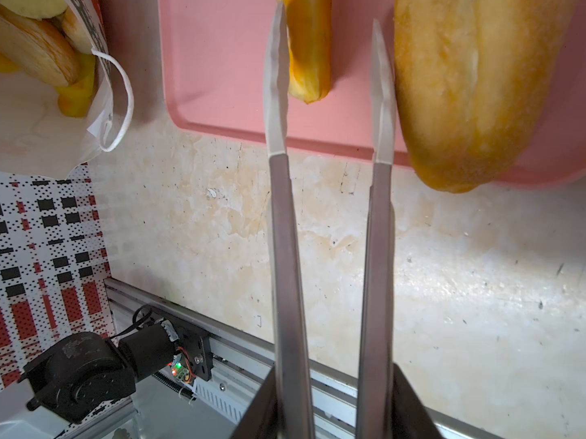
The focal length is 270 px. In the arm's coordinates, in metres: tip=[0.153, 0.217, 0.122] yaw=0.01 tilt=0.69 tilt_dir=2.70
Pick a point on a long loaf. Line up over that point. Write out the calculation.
Long loaf: at (471, 86)
Where the gripper would land: (427, 280)
Gap right in the picture ~ 0.028 m
Gap up in the picture ~ 0.098 m
Picture right, in the arm's axes = (cos(yaw), sin(yaw)) = (cos(0.01), sin(0.01)) = (1.000, 0.010)
Picture up, in the arm's axes = (-sin(yaw), cos(yaw)) = (-0.010, 1.000)
Move = gap right * picture right + gap up * picture up = 0.028 * (1.000, 0.010) + 0.098 * (-0.010, 1.000) = (0.027, 0.098) m
Goal = tip + move = (0.153, 0.217) + (0.027, 0.098) = (0.180, 0.315) m
Distance to move = sqrt(0.027**2 + 0.098**2) = 0.102 m
Already lined up (within 0.02 m)? 0.102 >= 0.02, so no
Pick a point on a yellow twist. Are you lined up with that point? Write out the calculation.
Yellow twist: at (309, 53)
Where the gripper would land: (427, 280)
Gap right in the picture ~ -0.062 m
Gap up in the picture ~ 0.132 m
Picture right, in the arm's axes = (cos(yaw), sin(yaw)) = (cos(0.01), sin(0.01)) = (1.000, 0.010)
Picture up, in the arm's axes = (-sin(yaw), cos(yaw)) = (-0.010, 1.000)
Move = gap right * picture right + gap up * picture up = -0.062 * (1.000, 0.010) + 0.132 * (-0.010, 1.000) = (-0.063, 0.131) m
Goal = tip + move = (0.153, 0.217) + (-0.063, 0.131) = (0.090, 0.348) m
Distance to move = sqrt((-0.063)**2 + 0.131**2) = 0.145 m
Lined up (within 0.02 m)? 0.145 >= 0.02, so no
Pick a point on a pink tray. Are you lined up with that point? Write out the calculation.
Pink tray: at (215, 61)
Where the gripper would land: (427, 280)
Gap right in the picture ~ -0.207 m
Gap up in the picture ~ 0.166 m
Picture right, in the arm's axes = (cos(yaw), sin(yaw)) = (cos(0.01), sin(0.01)) = (1.000, 0.010)
Picture up, in the arm's axes = (-sin(yaw), cos(yaw)) = (-0.010, 1.000)
Move = gap right * picture right + gap up * picture up = -0.207 * (1.000, 0.010) + 0.166 * (-0.010, 1.000) = (-0.209, 0.164) m
Goal = tip + move = (0.153, 0.217) + (-0.209, 0.164) = (-0.056, 0.381) m
Distance to move = sqrt((-0.209)**2 + 0.164**2) = 0.266 m
Lined up (within 0.02 m)? 0.266 >= 0.02, so no
